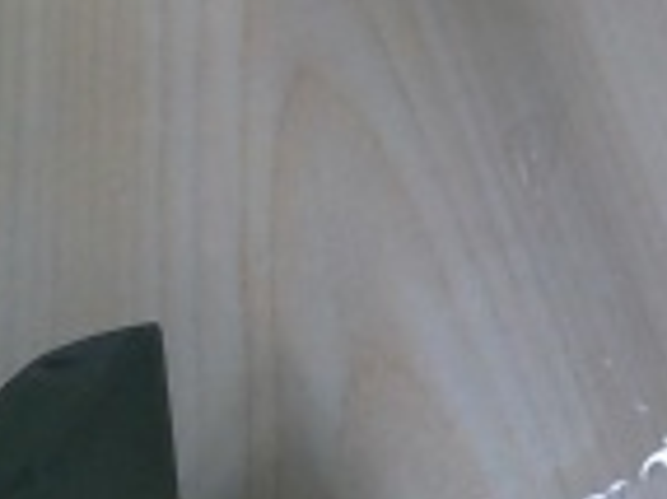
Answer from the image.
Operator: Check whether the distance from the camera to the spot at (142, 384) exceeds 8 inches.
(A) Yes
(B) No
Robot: B
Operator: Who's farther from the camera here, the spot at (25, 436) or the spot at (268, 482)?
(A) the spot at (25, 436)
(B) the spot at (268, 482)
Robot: B
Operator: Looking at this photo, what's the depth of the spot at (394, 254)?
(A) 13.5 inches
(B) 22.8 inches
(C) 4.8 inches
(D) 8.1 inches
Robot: C
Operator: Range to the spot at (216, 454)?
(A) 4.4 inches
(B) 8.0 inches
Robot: A
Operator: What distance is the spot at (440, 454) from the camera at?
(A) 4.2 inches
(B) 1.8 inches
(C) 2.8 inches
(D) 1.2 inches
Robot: A
